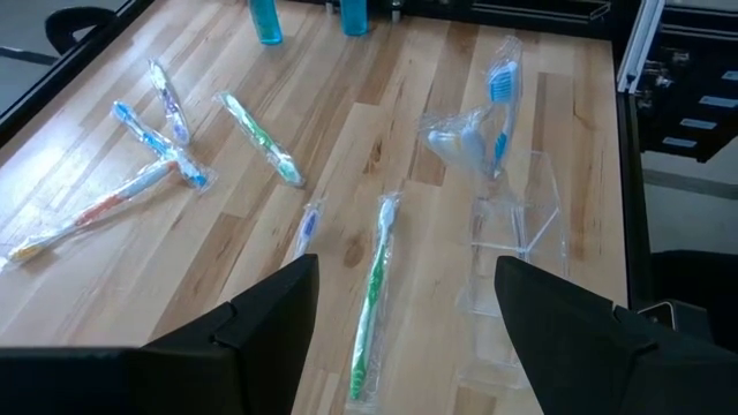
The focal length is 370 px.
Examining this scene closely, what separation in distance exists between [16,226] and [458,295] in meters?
0.473

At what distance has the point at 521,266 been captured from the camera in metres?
0.094

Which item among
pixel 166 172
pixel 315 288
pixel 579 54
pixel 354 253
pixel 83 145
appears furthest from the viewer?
pixel 579 54

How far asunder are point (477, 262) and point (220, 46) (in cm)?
48.7

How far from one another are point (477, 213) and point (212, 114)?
1.162 feet

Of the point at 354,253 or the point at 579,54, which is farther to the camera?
the point at 579,54

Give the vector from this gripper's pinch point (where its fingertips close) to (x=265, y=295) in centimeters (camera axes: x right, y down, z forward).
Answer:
(-3.2, -0.1, -3.2)

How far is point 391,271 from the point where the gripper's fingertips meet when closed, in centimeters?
25.2

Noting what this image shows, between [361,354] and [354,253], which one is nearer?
[361,354]

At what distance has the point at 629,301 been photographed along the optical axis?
33.4 centimetres

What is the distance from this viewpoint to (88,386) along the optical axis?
35mm

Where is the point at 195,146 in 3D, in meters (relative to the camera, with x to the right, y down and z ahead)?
(-0.215, -0.078, 0.452)

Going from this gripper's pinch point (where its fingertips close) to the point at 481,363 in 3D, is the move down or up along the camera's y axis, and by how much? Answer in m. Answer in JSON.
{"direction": "down", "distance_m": 0.110}

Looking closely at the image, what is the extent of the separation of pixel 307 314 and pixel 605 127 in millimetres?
476

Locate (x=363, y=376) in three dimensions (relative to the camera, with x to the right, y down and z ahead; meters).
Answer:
(-0.007, 0.137, 0.307)

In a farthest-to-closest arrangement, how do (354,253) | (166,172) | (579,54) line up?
(579,54), (166,172), (354,253)

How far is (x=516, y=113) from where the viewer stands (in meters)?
0.258

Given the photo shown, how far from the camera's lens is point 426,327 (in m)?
0.330

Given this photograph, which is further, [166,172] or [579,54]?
[579,54]

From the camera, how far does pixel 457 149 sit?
22.3 centimetres

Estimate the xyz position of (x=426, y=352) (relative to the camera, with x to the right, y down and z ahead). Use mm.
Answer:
(46, 121, 319)

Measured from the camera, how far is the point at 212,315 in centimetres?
6.9

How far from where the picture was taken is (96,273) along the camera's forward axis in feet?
1.209

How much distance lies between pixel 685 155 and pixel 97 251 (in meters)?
0.858

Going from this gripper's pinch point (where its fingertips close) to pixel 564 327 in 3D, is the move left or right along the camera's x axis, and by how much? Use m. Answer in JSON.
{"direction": "right", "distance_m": 0.028}

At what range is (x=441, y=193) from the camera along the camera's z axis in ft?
1.327

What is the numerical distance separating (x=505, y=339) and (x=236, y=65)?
19.46 inches
